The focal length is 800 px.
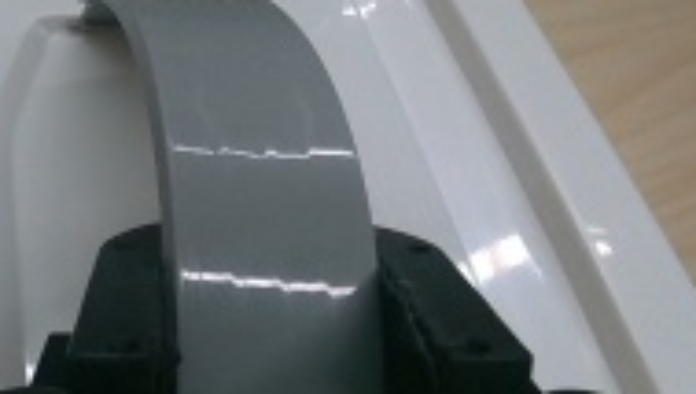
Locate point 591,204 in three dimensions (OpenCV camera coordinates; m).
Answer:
(0.061, 0.002, 0.222)

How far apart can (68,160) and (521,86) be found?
12.9cm

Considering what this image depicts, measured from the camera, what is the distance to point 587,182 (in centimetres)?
22.6

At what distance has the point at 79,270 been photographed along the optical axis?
0.179m

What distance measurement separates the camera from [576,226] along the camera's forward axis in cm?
21.7

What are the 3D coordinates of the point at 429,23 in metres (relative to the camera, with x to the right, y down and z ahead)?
(0.024, -0.054, 0.263)

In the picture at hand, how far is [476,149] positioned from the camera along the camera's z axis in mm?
235

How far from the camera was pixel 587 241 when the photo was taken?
214 mm

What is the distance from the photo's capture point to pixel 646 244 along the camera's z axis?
0.714 ft

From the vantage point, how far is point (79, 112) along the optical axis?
0.671 ft

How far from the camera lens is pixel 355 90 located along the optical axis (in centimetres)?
23.7

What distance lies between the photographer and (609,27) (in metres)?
0.289

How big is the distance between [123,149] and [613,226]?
0.127 meters

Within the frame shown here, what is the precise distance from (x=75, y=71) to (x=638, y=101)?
173mm

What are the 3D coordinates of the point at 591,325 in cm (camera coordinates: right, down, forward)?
(5.8, 3.2, 20.8)
